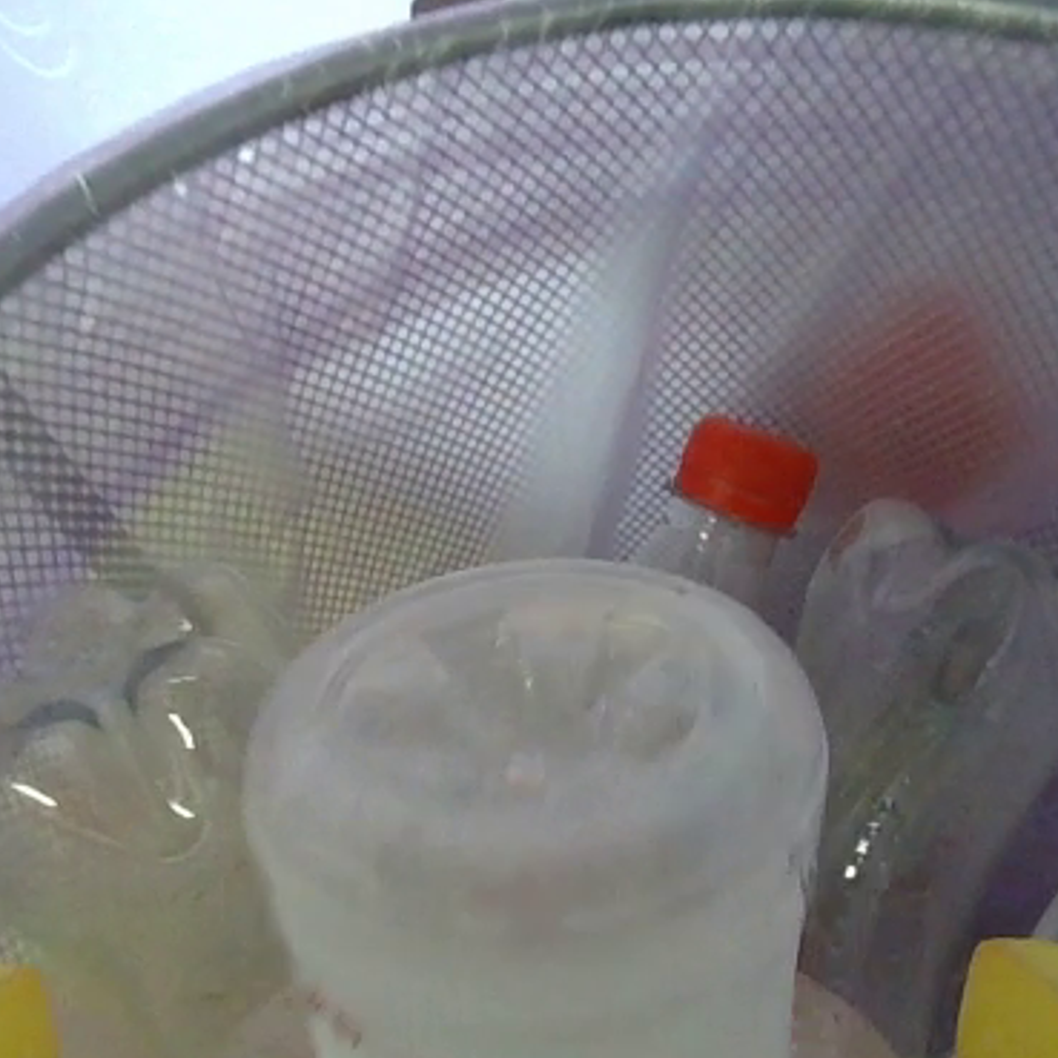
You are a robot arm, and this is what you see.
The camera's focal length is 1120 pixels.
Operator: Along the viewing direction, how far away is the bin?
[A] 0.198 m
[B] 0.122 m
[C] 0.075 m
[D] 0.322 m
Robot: A
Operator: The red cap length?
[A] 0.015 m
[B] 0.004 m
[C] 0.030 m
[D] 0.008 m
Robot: C
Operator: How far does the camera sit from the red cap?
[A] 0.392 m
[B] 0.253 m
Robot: B
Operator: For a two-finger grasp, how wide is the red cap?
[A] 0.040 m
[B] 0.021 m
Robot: B
